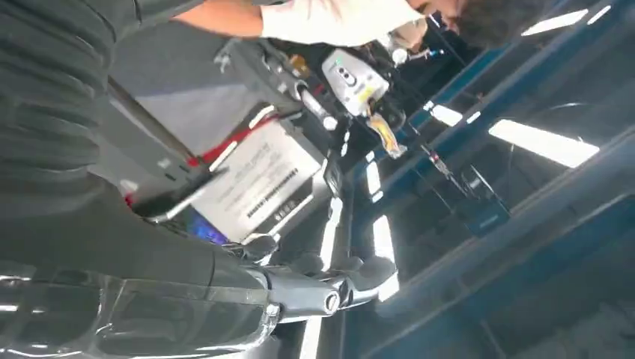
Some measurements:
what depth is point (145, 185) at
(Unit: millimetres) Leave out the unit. 1250
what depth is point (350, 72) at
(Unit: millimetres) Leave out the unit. 1830
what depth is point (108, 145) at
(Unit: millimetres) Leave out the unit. 1200
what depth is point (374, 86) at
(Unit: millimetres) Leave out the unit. 1838
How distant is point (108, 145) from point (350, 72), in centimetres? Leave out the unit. 124.7
